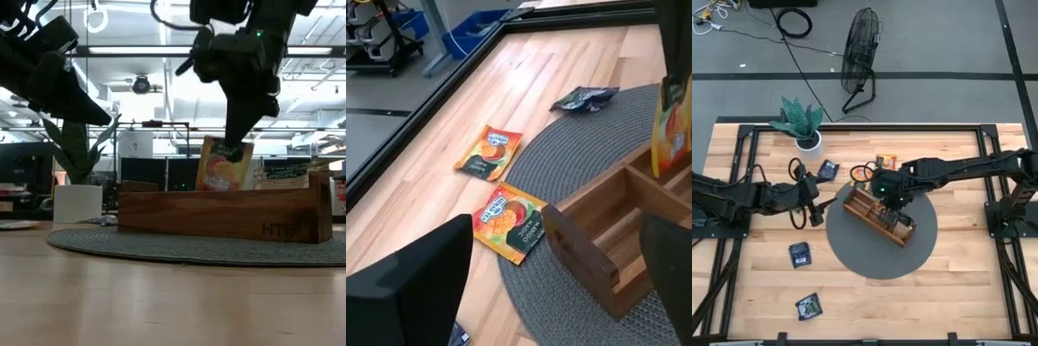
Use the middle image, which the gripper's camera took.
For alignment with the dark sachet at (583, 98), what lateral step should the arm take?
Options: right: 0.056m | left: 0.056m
right: 0.056m
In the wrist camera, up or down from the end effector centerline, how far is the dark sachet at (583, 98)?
Up: 0.013m
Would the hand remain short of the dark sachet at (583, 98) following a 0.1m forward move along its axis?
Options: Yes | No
Yes
